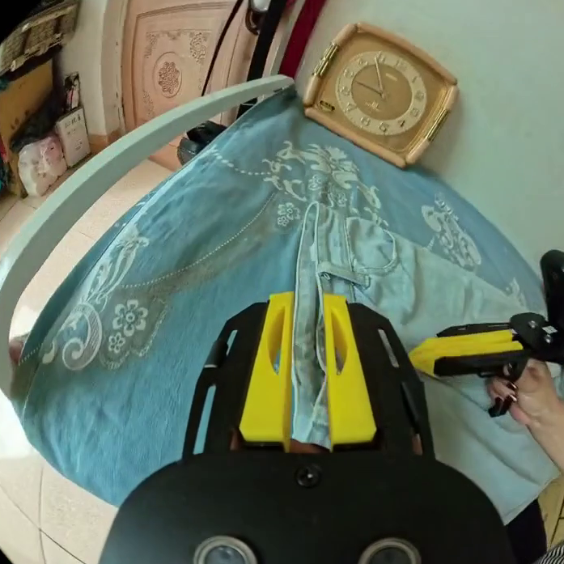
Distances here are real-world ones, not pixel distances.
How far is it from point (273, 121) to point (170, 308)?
605mm

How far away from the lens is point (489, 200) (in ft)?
2.522

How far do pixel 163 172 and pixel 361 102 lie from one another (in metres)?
1.288

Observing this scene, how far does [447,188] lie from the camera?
0.792 meters

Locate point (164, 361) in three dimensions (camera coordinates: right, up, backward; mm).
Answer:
(-142, -90, -242)

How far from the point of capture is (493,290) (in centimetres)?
55.0

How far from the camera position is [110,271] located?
27.3cm

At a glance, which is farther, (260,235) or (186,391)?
(260,235)

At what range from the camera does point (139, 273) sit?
285mm

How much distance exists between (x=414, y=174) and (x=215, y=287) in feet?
2.750

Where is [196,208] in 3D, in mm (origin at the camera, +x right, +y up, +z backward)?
(-147, 127, -368)

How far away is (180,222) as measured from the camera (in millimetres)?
347

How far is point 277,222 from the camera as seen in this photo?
0.402 meters

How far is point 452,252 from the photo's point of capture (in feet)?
1.837

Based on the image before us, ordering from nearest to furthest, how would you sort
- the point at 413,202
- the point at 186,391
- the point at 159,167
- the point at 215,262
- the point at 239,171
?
the point at 186,391
the point at 215,262
the point at 239,171
the point at 413,202
the point at 159,167

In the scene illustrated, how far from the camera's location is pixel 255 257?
0.352 metres

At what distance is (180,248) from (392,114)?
826 mm

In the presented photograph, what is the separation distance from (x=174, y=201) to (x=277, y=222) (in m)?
0.187

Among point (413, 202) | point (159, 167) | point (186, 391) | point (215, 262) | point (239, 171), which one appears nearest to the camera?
point (186, 391)

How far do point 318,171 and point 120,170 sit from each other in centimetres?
42.7

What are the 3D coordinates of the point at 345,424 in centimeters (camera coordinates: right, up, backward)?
(1.9, -4.3, -5.9)

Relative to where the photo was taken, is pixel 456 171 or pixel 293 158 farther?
pixel 456 171
